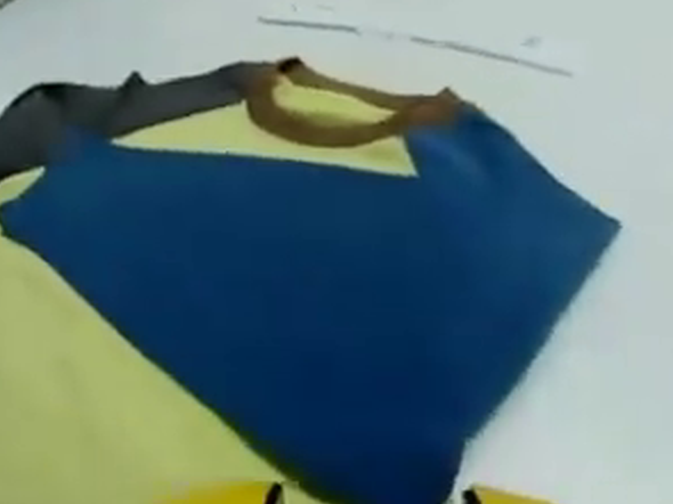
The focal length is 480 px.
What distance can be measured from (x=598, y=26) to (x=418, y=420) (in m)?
0.361

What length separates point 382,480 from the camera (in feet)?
0.426

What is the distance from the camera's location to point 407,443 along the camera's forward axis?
0.136 metres

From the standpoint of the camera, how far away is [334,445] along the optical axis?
139 millimetres

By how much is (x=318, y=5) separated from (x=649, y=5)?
332mm

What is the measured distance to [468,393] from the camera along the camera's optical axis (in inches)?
5.62

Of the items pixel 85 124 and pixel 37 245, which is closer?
pixel 37 245

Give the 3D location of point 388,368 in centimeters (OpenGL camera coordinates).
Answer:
(1.7, -3.8, -15.3)

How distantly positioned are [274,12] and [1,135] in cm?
28.2

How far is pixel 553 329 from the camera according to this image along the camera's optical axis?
15.6cm

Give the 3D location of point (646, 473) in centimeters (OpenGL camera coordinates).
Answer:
(9.5, -6.8, -11.6)

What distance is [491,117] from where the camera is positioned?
0.252 meters

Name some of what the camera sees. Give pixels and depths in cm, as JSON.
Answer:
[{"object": "blue sleeve", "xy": [315, 283], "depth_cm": 18.1}]

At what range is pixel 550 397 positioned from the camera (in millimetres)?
142

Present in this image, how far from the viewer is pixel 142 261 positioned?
203 millimetres

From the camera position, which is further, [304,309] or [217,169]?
[217,169]

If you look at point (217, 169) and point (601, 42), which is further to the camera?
point (601, 42)

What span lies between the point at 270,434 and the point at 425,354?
0.057 metres
